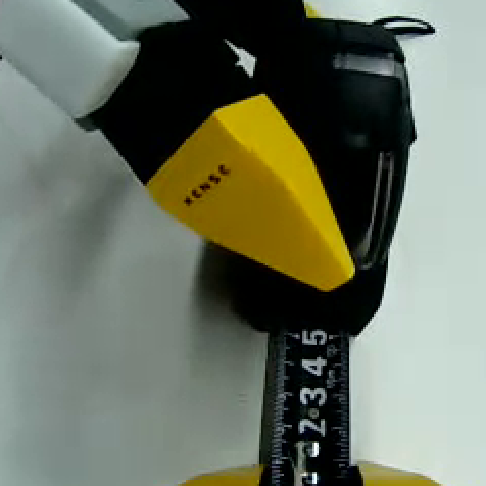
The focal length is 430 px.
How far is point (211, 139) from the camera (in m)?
0.080
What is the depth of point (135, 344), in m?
0.147
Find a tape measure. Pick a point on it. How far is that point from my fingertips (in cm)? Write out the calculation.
Where the fingertips would meet: pixel (313, 460), depth ≈ 12.5 cm
Tape measure: pixel (309, 403), depth ≈ 12.7 cm
Ahead = object depth - fingertip depth = 12.7 - 12.5 = 0.2 cm
Right of the fingertips ≈ -0.1 cm
Down from the fingertips ≈ -1.9 cm
Total distance = sqrt(ahead^2 + right^2 + down^2) = sqrt(0.2^2 + (-0.1)^2 + (-1.9)^2) = 1.9 cm
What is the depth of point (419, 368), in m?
0.147
